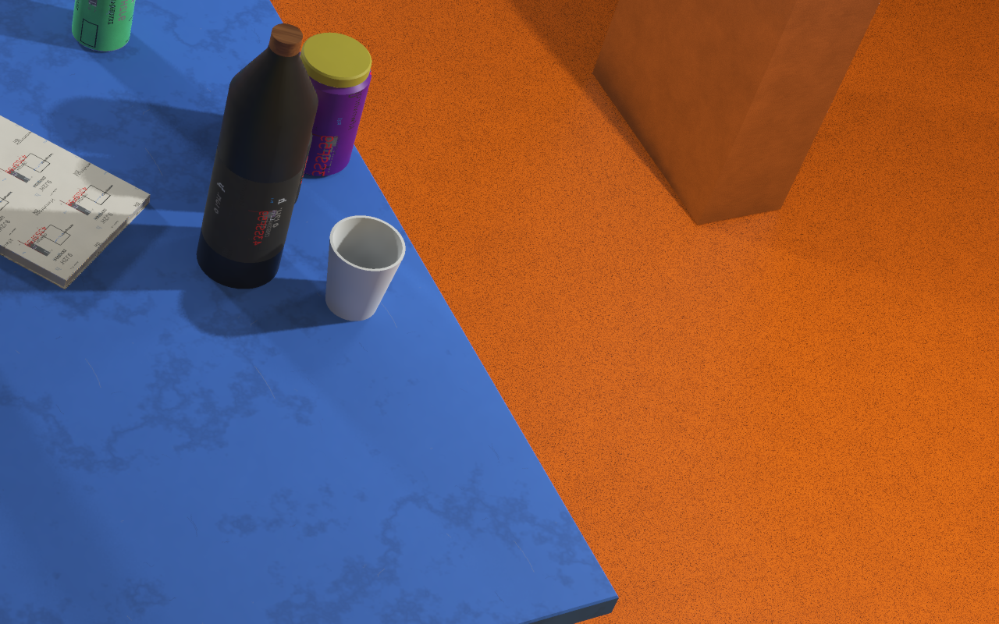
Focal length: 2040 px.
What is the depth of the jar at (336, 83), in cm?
232.1
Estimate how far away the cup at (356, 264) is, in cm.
211.8
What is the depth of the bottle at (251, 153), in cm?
201.7
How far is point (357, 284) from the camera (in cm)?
208.1
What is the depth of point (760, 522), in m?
3.054
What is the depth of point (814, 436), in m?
3.204
